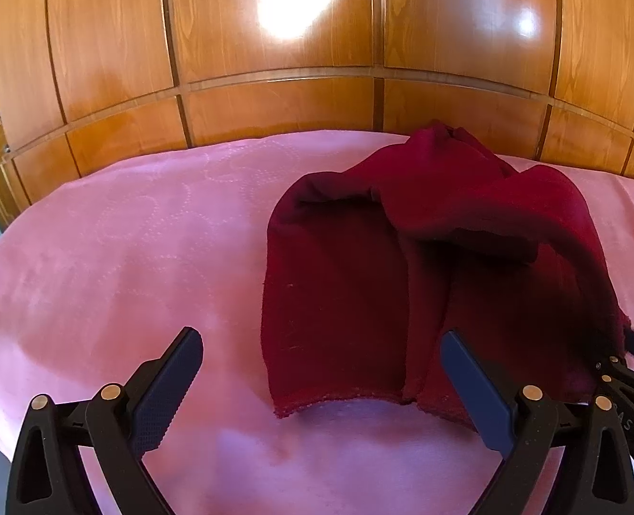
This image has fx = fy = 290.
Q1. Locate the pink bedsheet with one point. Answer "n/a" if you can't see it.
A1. (131, 242)

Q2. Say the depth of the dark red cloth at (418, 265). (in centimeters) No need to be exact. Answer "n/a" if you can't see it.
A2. Roughly 23 cm.

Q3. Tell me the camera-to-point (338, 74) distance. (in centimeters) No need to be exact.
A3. It's roughly 48 cm from the lens.

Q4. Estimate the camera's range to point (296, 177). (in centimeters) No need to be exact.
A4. About 41 cm.

